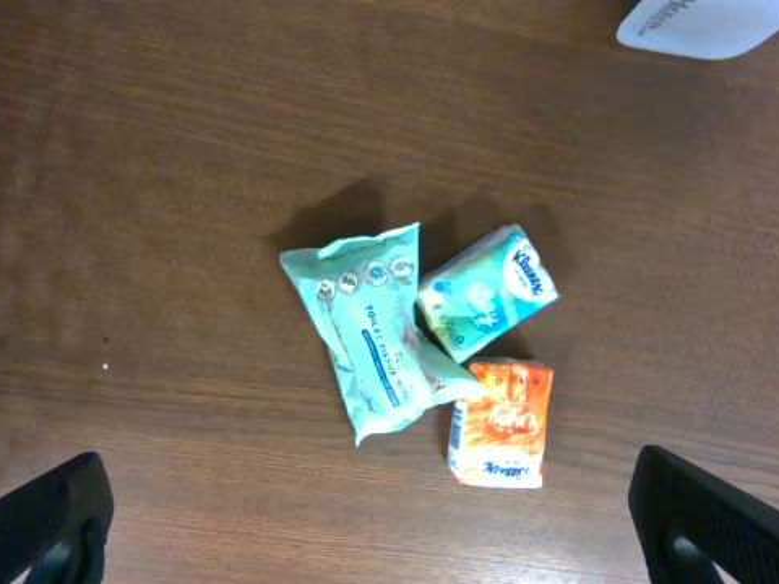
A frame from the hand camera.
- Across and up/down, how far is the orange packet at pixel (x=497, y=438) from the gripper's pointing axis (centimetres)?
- 7.3 centimetres right; 14.3 centimetres down
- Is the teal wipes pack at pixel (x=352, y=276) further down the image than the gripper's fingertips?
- no
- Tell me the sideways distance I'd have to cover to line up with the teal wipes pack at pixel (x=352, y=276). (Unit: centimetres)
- 1.2 centimetres left
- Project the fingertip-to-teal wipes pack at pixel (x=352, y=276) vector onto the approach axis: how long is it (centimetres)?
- 19.6 centimetres
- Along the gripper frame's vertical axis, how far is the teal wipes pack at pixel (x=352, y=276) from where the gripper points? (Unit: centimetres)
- 4.9 centimetres down
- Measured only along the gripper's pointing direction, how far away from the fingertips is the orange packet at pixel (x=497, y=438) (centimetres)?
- 17.2 centimetres
